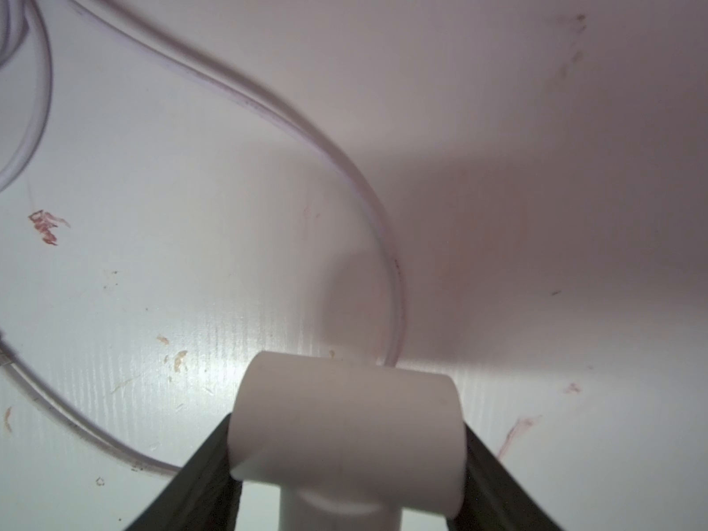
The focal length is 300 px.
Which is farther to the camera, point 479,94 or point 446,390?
point 479,94

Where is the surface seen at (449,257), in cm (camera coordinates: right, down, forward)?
(4.2, -0.3, 13.5)

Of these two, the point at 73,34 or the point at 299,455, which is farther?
the point at 73,34

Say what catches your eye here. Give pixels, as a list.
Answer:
- small white adapter (350, 413)

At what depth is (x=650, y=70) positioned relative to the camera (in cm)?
12.9

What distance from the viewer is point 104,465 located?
0.141 meters

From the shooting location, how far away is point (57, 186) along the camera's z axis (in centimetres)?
12.4

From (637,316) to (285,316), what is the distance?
0.520ft

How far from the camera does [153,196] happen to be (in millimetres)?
127

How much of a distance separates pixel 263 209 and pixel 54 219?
95 millimetres

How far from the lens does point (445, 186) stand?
5.17 inches

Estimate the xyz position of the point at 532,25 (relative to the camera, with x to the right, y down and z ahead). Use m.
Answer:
(0.073, -0.092, 0.125)

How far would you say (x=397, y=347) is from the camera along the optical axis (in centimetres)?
13.9

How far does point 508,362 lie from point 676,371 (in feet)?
0.251

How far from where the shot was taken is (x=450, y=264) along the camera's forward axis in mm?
136

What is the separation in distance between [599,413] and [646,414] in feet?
0.070

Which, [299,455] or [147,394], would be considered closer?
[299,455]

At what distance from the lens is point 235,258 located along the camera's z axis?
5.18 inches
